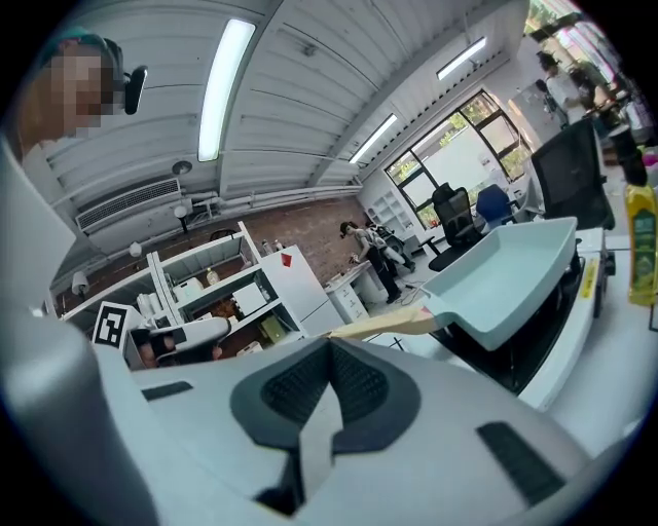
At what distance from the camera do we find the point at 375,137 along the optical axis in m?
2.22

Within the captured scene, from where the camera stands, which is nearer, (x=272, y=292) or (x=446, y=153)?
(x=272, y=292)

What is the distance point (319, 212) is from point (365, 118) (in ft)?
6.66

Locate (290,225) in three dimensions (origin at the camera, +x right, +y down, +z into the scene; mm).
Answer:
(-725, -659, 2784)

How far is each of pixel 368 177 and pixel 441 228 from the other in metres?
2.40

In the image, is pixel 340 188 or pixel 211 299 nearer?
pixel 211 299

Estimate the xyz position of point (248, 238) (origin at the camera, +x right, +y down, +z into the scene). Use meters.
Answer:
(-0.884, -0.241, 1.566)

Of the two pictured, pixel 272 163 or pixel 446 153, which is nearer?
pixel 272 163

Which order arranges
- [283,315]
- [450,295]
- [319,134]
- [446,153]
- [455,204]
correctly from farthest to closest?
[446,153] → [319,134] → [283,315] → [455,204] → [450,295]

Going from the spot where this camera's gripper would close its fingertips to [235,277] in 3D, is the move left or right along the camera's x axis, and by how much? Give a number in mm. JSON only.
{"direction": "left", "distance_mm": 906}

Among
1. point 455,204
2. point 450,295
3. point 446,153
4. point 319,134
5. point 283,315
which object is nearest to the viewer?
point 450,295

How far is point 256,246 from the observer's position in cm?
227.5

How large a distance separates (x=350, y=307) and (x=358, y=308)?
0.16m

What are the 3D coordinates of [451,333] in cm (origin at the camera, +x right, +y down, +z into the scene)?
(17.2, 10.2, 17.2)

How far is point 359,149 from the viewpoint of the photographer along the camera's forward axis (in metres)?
2.44

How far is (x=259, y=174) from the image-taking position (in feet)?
7.30

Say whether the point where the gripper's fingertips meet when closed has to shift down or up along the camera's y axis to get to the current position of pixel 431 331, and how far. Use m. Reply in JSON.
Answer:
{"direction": "down", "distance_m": 0.027}

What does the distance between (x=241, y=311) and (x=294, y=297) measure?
1.902 ft

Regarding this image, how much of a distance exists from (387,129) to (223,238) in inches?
149.98

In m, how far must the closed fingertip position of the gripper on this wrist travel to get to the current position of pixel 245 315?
1.52

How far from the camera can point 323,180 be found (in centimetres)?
350.3

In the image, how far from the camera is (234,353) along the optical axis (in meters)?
1.52

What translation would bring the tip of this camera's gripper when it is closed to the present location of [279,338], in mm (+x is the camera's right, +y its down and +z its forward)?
(-558, 818, 1480)

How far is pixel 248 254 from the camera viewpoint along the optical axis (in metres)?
2.03

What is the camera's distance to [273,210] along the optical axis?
271.9cm

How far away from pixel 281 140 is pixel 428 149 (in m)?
3.44

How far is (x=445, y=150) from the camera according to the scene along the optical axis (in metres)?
2.65
